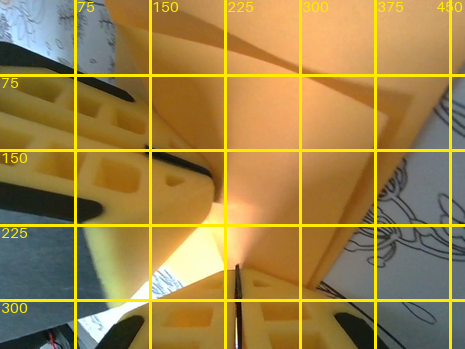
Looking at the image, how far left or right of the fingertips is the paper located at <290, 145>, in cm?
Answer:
Close to 1.2 centimetres to the right.
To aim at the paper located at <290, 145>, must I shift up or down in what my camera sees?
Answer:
It's up.
